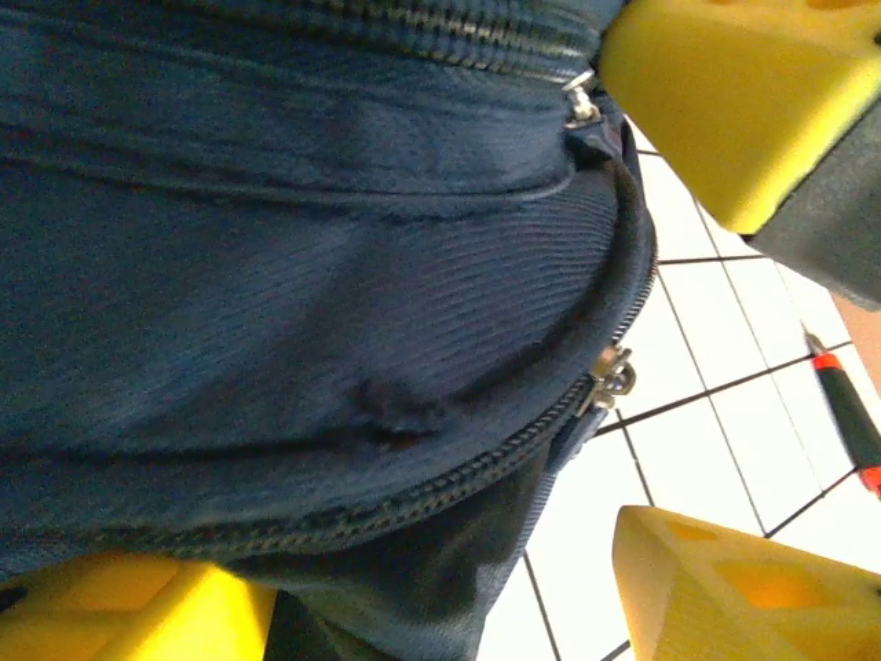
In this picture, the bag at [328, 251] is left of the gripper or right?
left
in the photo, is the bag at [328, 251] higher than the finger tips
yes
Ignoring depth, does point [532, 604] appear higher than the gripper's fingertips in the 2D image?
no
